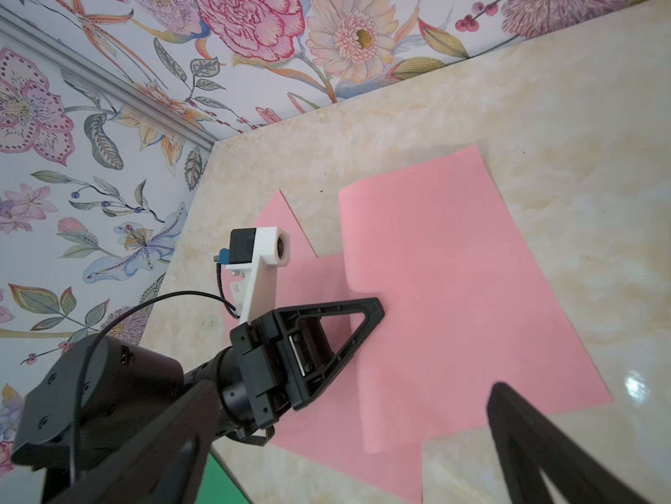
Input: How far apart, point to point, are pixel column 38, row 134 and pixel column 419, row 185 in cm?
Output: Around 69.2 cm.
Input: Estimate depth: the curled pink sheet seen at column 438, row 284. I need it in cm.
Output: Around 22.7 cm.
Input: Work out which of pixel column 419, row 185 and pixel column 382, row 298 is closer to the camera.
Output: Pixel column 382, row 298.
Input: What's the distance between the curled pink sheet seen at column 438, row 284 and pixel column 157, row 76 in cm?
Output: Around 60.4 cm.
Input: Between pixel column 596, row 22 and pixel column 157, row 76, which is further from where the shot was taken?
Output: Pixel column 157, row 76.
